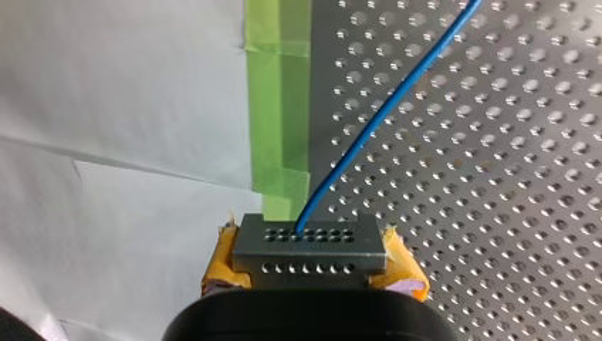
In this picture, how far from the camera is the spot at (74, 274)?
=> 0.497 m from the camera.
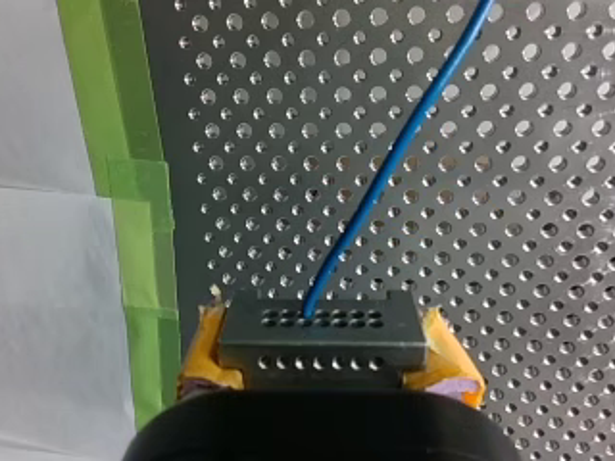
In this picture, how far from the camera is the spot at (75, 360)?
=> 0.446 m from the camera.
